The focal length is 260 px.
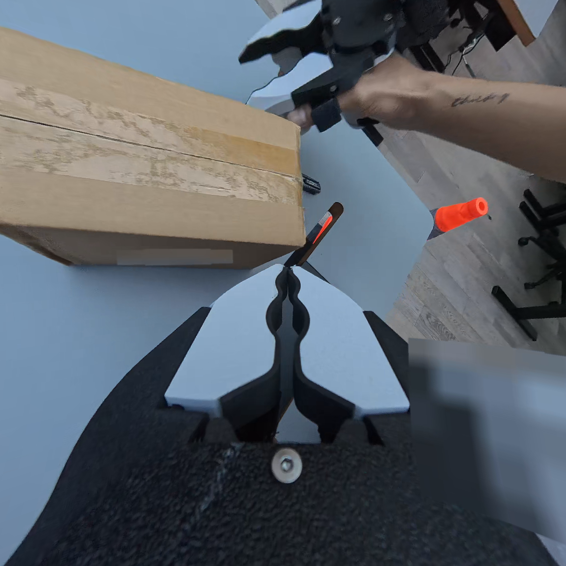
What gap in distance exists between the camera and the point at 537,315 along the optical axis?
68.35 inches

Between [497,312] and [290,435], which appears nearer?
[290,435]

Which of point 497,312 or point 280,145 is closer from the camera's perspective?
point 280,145

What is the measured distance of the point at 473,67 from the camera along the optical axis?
2.350 meters

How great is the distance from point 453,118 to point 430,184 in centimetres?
182.2

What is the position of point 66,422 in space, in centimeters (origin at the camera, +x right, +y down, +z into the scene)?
(-19.1, 12.5, 22.9)

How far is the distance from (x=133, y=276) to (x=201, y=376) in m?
0.245

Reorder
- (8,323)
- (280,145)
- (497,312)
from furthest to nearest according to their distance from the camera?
(497,312) → (8,323) → (280,145)

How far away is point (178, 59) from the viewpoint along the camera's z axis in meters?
0.343

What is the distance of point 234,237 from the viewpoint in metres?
0.176

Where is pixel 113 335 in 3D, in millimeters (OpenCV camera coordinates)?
(-167, 53, 256)

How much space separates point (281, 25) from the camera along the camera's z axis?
0.251 metres

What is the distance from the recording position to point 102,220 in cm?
14.6

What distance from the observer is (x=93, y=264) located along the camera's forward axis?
0.257 m

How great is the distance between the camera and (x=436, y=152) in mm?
1863

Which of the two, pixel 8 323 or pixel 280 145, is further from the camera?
pixel 8 323

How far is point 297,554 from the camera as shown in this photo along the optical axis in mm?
37

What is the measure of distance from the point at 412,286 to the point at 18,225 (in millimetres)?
1657

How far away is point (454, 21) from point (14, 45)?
3.536 m

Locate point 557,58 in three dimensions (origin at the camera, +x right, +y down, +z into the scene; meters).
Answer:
(3.518, -2.854, 3.274)

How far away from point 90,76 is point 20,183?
7.7 centimetres

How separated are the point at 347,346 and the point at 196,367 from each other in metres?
0.045

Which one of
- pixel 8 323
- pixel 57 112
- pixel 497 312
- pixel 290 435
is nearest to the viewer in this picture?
pixel 57 112
